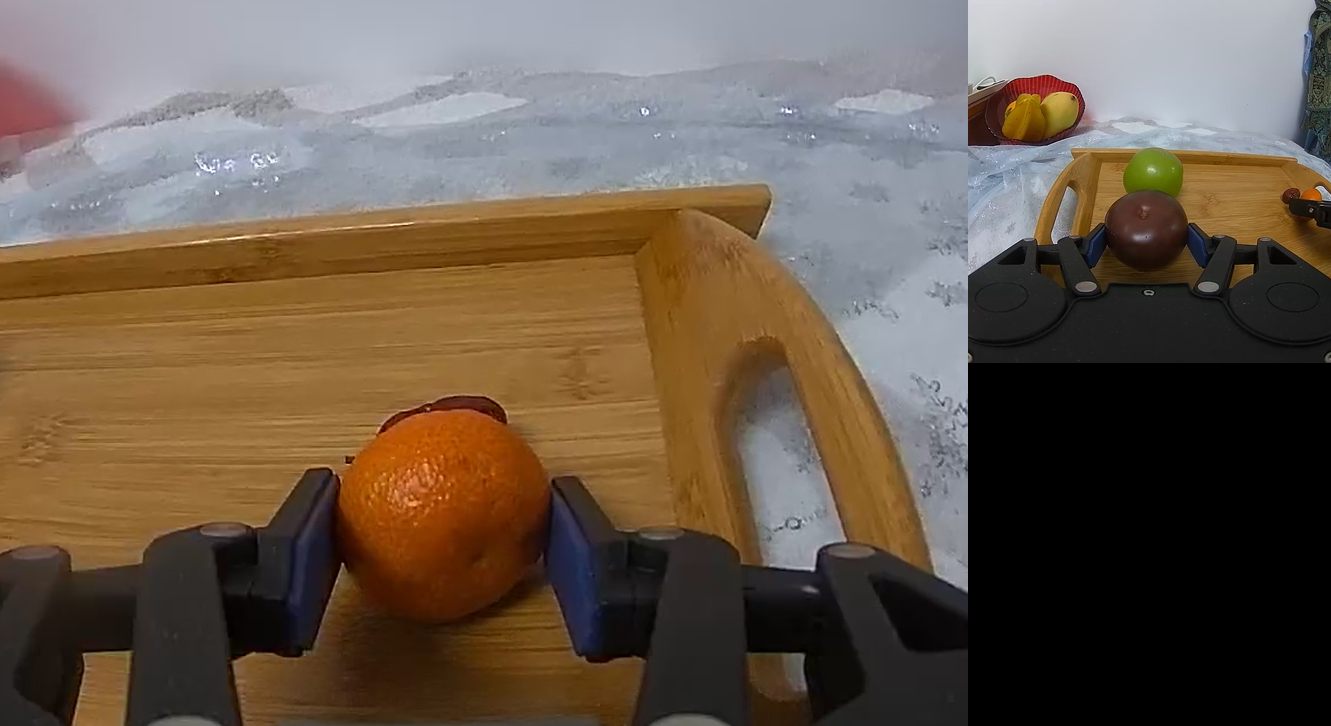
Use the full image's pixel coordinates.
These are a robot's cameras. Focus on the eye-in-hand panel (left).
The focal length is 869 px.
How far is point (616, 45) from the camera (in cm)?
53.5
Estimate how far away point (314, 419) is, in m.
0.217
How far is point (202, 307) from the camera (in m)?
0.268
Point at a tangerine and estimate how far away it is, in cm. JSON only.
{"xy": [443, 513], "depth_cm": 12.5}
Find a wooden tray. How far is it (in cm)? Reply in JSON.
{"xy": [694, 342], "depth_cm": 20.5}
